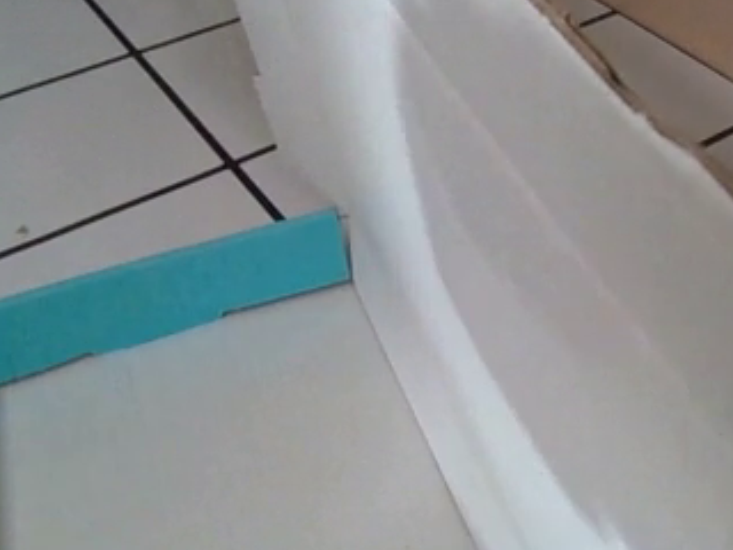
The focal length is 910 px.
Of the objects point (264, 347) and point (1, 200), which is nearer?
point (264, 347)

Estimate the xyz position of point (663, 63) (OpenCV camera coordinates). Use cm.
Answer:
(13.0, -9.4, 38.6)

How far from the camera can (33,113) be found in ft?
1.303

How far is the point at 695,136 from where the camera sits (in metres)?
0.348

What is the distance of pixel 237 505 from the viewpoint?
0.250 meters

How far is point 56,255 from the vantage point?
1.088 feet

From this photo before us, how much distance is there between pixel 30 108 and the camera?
1.313ft

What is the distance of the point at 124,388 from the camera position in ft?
0.933

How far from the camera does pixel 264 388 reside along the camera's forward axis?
279 mm

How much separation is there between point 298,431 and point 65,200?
145 millimetres

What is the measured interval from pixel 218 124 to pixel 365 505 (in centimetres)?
19.1

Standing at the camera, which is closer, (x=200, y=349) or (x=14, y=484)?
(x=14, y=484)

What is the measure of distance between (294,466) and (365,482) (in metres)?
0.021

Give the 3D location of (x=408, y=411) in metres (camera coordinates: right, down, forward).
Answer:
(0.013, 0.040, 0.267)

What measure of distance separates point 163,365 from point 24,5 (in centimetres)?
25.7

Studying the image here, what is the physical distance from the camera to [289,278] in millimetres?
298

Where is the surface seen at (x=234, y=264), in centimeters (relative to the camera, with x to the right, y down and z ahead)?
(-4.0, -0.3, 29.0)

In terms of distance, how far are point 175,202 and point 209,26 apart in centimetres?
12.9

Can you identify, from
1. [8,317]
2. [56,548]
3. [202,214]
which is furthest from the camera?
[202,214]

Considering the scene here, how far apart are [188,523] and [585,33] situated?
0.283 m

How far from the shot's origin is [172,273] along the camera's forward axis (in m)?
0.285

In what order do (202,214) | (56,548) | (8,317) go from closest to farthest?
1. (56,548)
2. (8,317)
3. (202,214)
